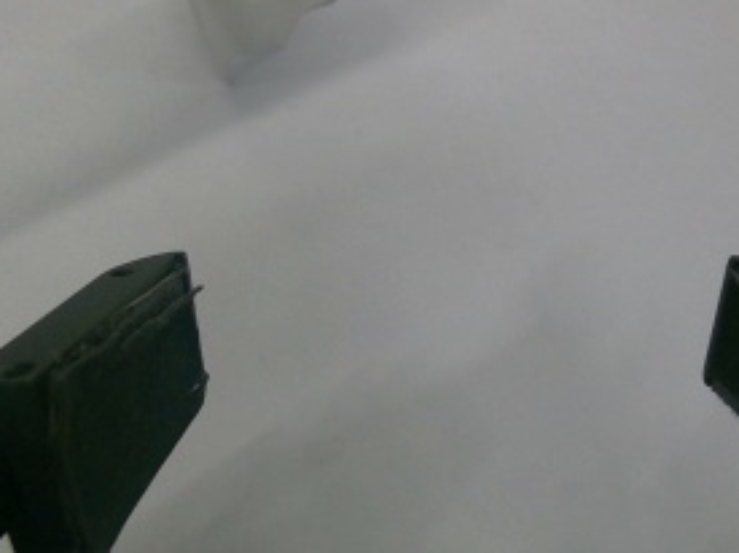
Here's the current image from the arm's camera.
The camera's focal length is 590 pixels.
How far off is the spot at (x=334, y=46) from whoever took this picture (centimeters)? The distance between the lens and the spot at (x=334, y=46) is 20.4 cm.
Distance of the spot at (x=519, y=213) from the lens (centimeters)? The spot at (x=519, y=213) appears at a camera distance of 16.7 cm.
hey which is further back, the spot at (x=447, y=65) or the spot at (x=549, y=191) Of the spot at (x=447, y=65) and the spot at (x=549, y=191), the one with the larger depth is the spot at (x=447, y=65).
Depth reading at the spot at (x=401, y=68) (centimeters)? Along the camera's viewing axis, the spot at (x=401, y=68) is 19.9 cm out.
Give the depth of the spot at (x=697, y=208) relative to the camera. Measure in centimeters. From the lens, the spot at (x=697, y=208) is about 17.0 cm away.
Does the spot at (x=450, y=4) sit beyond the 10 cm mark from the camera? yes
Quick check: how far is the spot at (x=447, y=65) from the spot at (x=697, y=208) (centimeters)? Straight-line distance, the spot at (x=447, y=65) to the spot at (x=697, y=208): 9.4 cm.
